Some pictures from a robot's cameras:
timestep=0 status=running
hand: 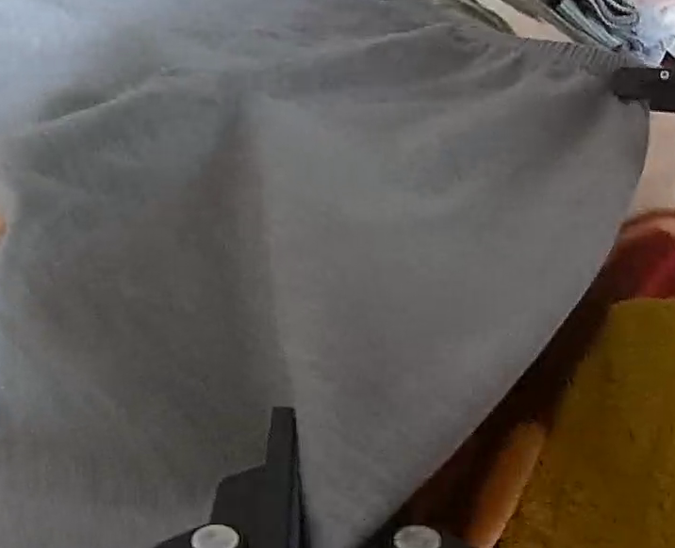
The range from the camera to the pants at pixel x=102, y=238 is 204mm.
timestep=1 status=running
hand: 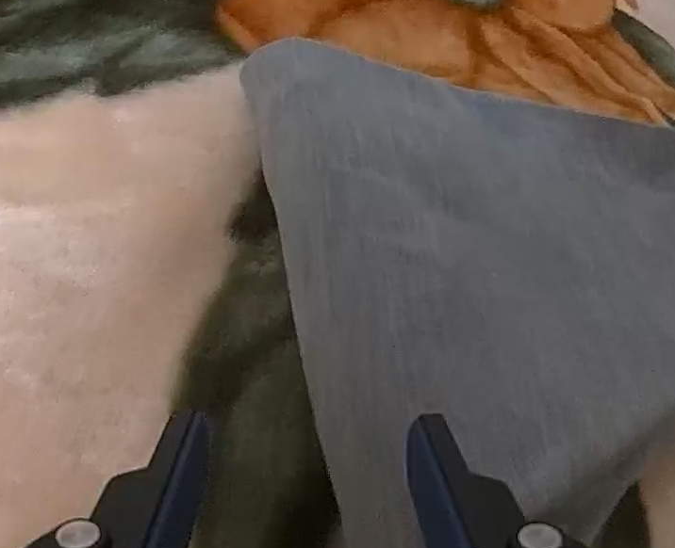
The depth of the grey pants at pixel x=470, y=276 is 190mm.
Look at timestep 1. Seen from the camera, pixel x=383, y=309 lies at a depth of 173mm.
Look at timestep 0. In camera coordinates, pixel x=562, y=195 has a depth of 229mm.
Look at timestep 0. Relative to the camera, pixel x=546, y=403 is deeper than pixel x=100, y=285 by 72mm.
